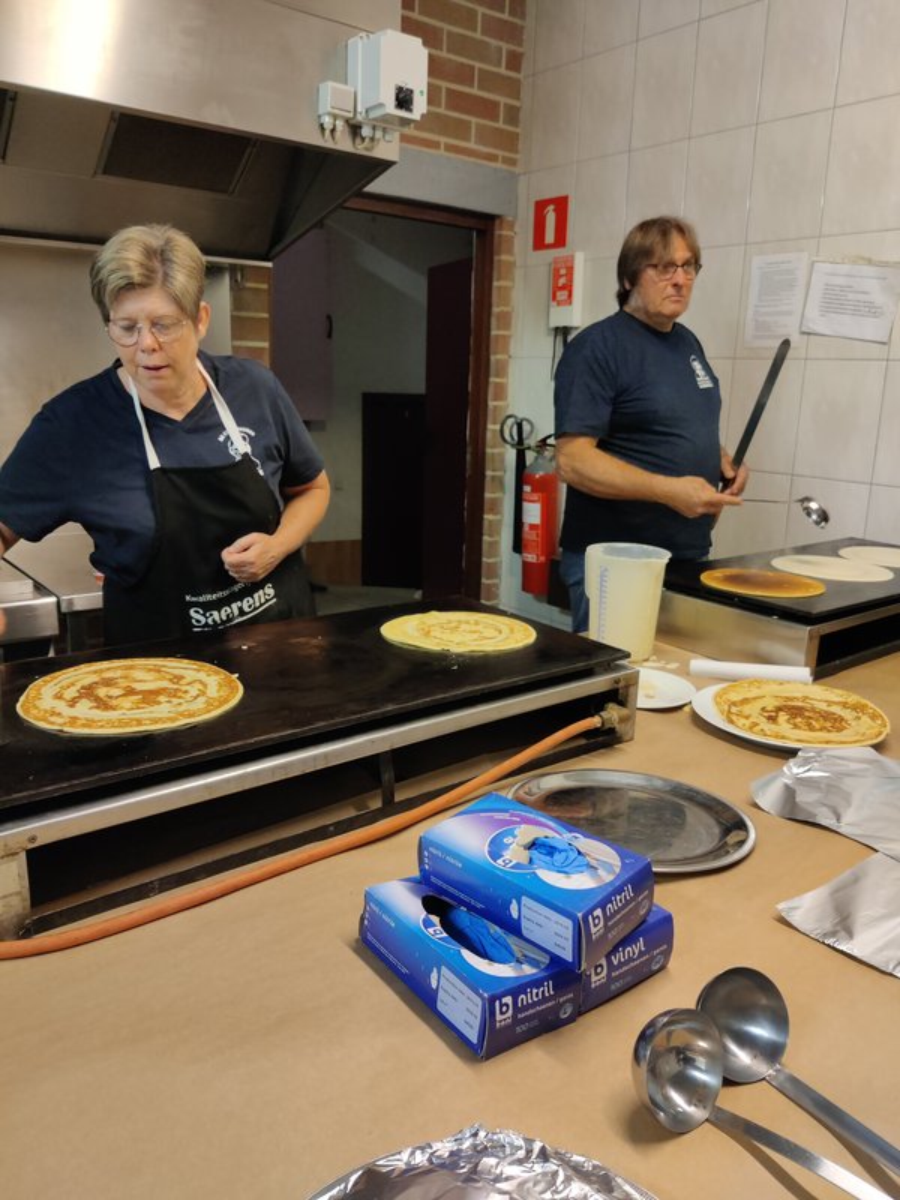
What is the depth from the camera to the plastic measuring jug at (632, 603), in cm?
151.8
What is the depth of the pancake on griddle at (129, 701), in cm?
100.3
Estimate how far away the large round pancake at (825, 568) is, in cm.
191.8
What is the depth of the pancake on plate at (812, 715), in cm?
130.6
